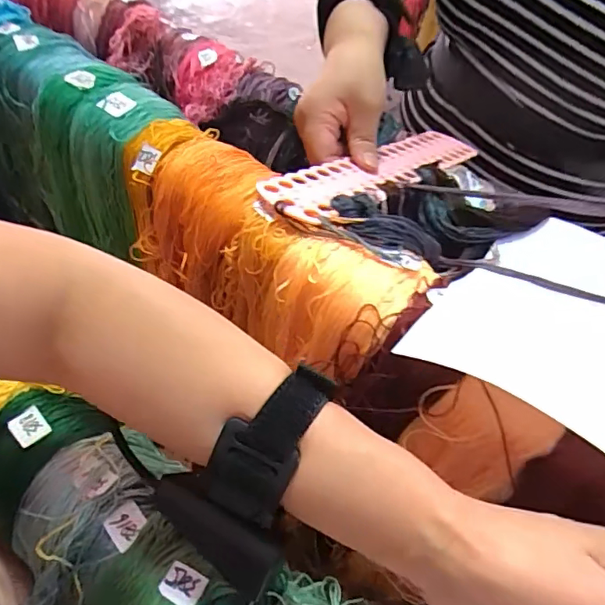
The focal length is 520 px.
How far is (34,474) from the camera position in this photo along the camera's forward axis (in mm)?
319

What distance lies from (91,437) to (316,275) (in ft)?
0.590

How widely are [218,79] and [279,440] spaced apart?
488 mm

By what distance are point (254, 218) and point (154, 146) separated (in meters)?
0.112

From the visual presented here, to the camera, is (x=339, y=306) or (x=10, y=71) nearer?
(x=339, y=306)

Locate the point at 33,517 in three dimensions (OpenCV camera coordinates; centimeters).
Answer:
(-16.1, 12.9, 31.0)

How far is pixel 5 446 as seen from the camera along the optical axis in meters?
0.328

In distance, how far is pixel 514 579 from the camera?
0.193m

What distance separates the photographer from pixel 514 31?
509mm

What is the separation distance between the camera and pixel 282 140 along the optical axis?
55.3 centimetres

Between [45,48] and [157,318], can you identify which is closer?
[157,318]

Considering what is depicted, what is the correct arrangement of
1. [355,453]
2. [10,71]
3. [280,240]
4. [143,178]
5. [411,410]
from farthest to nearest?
1. [10,71]
2. [143,178]
3. [280,240]
4. [411,410]
5. [355,453]

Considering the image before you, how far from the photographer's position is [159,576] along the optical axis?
0.918ft

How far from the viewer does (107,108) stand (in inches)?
16.77

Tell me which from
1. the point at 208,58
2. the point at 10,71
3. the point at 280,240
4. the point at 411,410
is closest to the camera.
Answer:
the point at 411,410

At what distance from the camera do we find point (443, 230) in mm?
447

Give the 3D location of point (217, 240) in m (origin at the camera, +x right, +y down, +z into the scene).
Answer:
(-0.060, -0.044, 0.369)

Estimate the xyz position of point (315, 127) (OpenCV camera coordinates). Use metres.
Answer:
(0.011, -0.144, 0.429)

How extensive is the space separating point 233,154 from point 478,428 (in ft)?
0.856

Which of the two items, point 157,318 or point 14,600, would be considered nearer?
point 157,318

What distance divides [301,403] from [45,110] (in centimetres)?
37.6

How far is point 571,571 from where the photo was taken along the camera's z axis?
7.64 inches

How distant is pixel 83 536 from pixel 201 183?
0.792 feet
